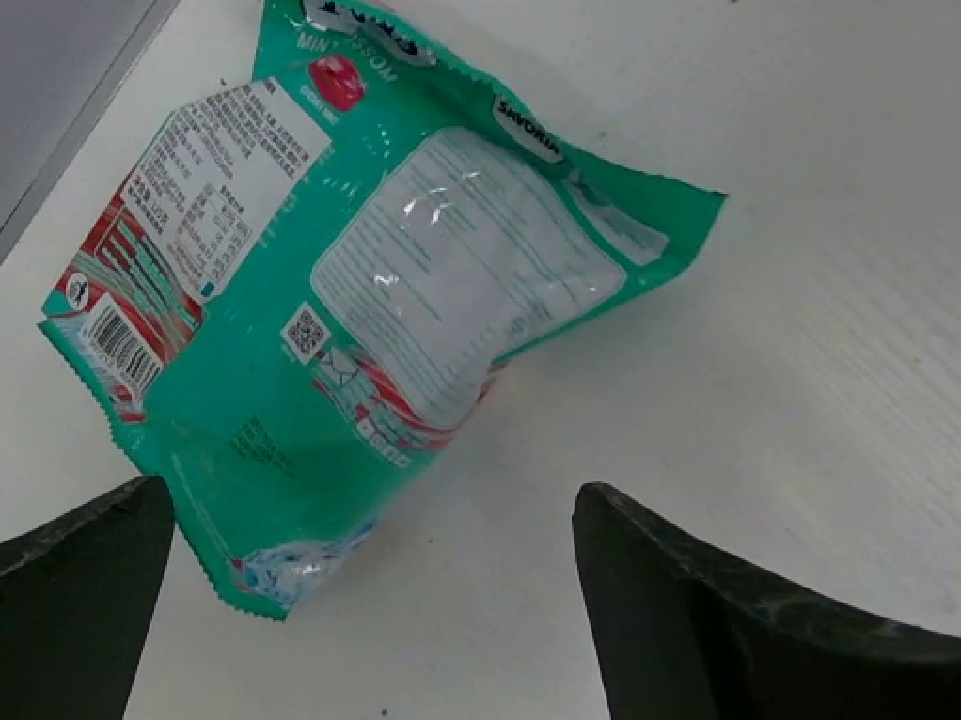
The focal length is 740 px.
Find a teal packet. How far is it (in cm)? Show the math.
Location: (324, 258)
Endpoints: (202, 563), (485, 75)
Apparent size = √((485 − 202)² + (563 − 75)²) = 564 px
True size ≈ 15.4 cm
Distance = focal length × true size ÷ apparent size = 740 × 15.4 ÷ 564 = 20.2 cm
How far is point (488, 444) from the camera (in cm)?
20.0
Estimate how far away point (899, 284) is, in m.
0.160
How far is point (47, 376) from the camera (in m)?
0.262
